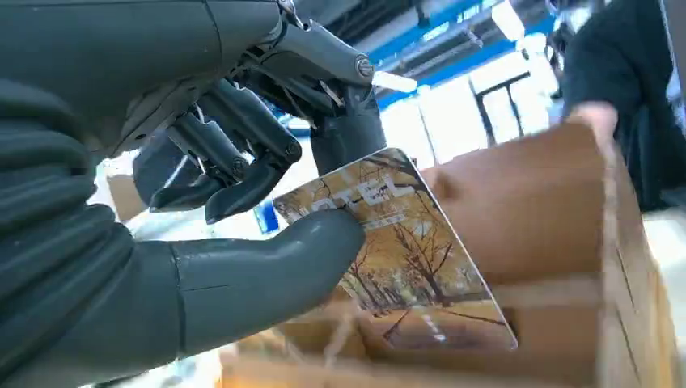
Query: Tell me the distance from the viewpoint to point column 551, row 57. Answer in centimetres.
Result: That's 172.6 cm.
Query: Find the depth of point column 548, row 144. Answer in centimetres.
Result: It's 21.9 cm away.
